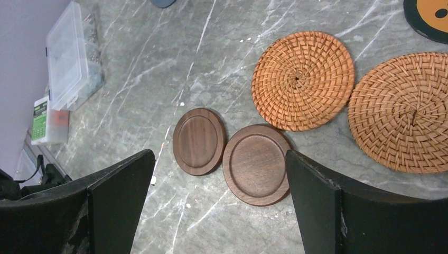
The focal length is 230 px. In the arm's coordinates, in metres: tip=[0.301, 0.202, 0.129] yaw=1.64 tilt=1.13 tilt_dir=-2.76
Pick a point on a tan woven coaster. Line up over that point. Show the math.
Tan woven coaster: pixel (304, 73)
Going straight down, the gripper lands at: (282, 158)
Error right in the picture ≈ 0.029 m
Error up in the picture ≈ 0.087 m
Picture right, in the arm's axes = (cos(yaw), sin(yaw)) = (cos(1.64), sin(1.64)) = (-0.069, 0.998)
Picture up, in the arm's axes = (-sin(yaw), cos(yaw)) = (-0.998, -0.069)
Move = error right × picture right + error up × picture up = 0.029 × (-0.069, 0.998) + 0.087 × (-0.998, -0.069) = (-0.089, 0.023) m
Target = tip + move = (0.301, 0.202) + (-0.089, 0.023) = (0.212, 0.225) m
Distance to move = √((-0.089)² + 0.023²) = 0.092 m
Lined up already (within 0.02 m)? 0.092 ≥ 0.02, so no
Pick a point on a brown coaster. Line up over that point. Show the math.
Brown coaster: pixel (199, 136)
Going straight down, the gripper lands at: (282, 158)
Error right in the picture ≈ -0.110 m
Error up in the picture ≈ 0.032 m
Picture right, in the arm's axes = (cos(yaw), sin(yaw)) = (cos(1.64), sin(1.64)) = (-0.069, 0.998)
Picture up, in the arm's axes = (-sin(yaw), cos(yaw)) = (-0.998, -0.069)
Move = error right × picture right + error up × picture up = -0.110 × (-0.069, 0.998) + 0.032 × (-0.998, -0.069) = (-0.024, -0.112) m
Target = tip + move = (0.301, 0.202) + (-0.024, -0.112) = (0.277, 0.090) m
Distance to move = √((-0.024)² + (-0.112)²) = 0.115 m
Lined up already (within 0.02 m)? 0.115 ≥ 0.02, so no
